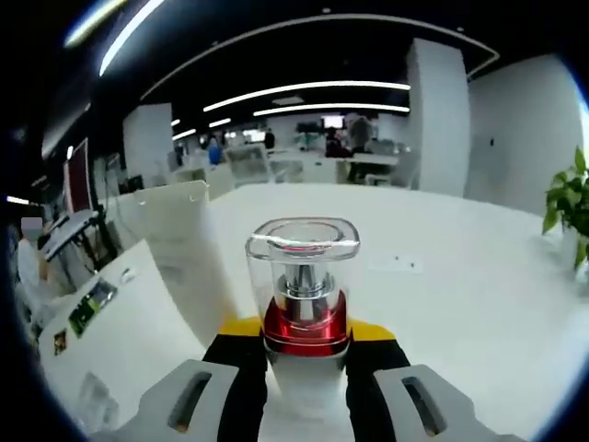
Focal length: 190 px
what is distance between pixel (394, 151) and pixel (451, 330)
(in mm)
roughly 3890 millimeters
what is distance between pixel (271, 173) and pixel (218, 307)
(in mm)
roughly 1795 millimeters
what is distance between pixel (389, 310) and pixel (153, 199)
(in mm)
roughly 269 millimeters
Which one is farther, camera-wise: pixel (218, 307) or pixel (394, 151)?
Farther: pixel (394, 151)
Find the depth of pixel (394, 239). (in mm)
It's about 393 millimeters away.
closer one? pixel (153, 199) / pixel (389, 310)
Pixel (153, 199), by the look of it.
